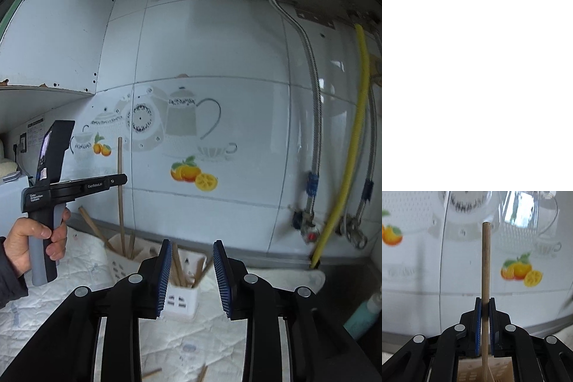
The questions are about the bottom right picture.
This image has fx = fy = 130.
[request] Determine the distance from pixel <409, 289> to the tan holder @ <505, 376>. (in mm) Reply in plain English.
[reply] The estimated distance from the tan holder @ <505, 376> to pixel <409, 289> is 282 mm.
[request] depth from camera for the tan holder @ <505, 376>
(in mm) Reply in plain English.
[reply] The depth of the tan holder @ <505, 376> is 261 mm.
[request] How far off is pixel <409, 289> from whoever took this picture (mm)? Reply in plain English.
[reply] In camera coordinates, pixel <409, 289> has a depth of 198 mm.
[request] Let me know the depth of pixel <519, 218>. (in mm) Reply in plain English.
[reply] In this image, the depth of pixel <519, 218> is roughly 182 mm.
